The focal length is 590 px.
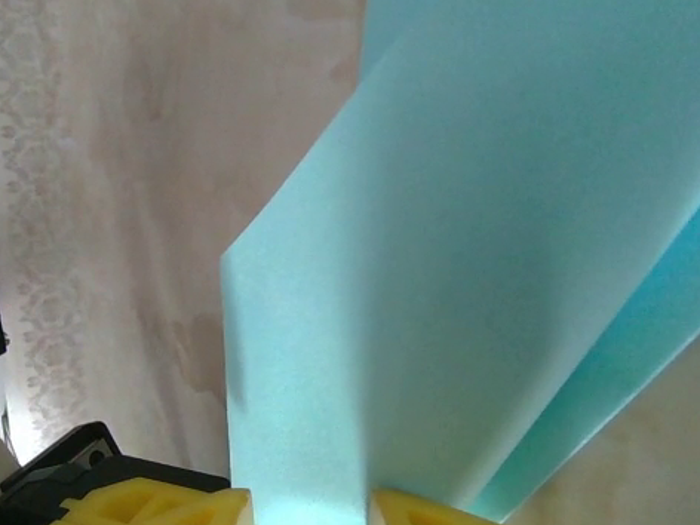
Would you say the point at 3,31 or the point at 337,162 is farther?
the point at 3,31

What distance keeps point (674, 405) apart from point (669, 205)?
2.3 centimetres

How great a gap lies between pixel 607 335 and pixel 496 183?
23mm

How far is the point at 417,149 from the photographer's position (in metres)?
0.076

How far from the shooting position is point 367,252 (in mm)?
80

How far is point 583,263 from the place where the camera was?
71mm

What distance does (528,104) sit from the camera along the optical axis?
0.232ft

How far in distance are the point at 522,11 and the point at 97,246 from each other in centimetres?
22.5

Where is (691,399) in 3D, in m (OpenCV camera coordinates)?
(0.038, 0.015, 0.067)

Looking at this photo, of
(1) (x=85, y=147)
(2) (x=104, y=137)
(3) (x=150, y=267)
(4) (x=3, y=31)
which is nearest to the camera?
(3) (x=150, y=267)

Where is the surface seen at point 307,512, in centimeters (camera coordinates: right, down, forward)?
(-0.7, 4.3, 9.7)

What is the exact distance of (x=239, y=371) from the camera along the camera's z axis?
0.094 m

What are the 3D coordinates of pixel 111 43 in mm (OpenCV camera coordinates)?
(-85, -78, 207)

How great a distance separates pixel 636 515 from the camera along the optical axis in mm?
73

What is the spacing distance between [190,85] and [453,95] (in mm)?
107

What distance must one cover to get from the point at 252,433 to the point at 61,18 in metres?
0.240

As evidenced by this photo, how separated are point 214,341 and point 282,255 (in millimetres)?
89

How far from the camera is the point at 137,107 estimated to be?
0.637 feet

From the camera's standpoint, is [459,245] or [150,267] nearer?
[459,245]

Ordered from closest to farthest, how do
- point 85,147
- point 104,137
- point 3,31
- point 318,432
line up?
point 318,432
point 104,137
point 85,147
point 3,31

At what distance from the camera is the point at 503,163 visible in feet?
0.238

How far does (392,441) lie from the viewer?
0.086 meters
